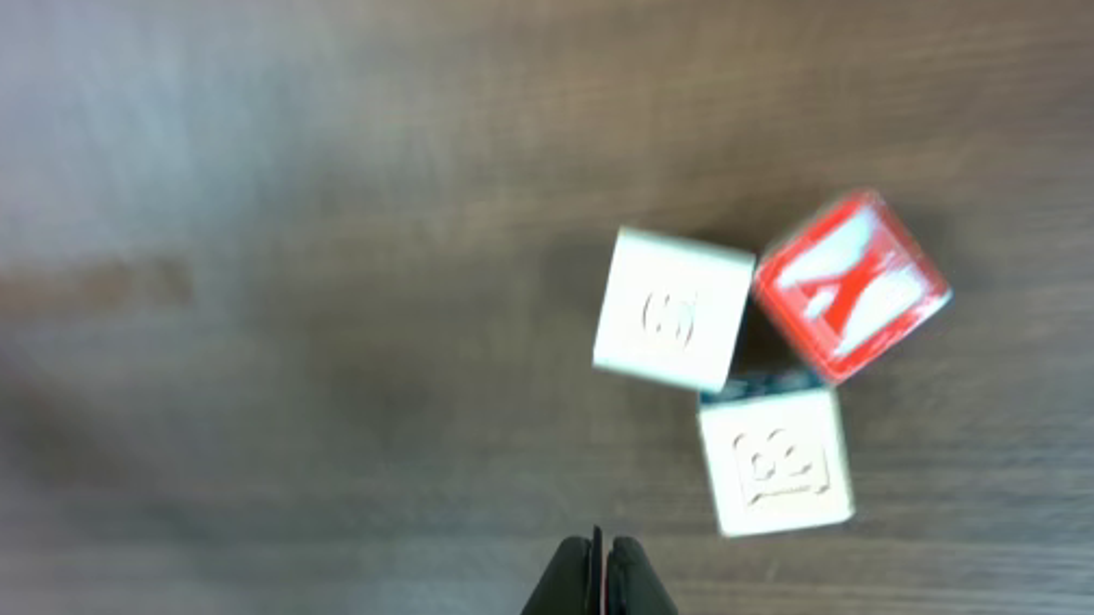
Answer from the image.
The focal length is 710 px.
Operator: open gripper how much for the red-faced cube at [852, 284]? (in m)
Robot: 0.03
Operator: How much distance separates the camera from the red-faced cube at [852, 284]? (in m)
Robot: 0.15
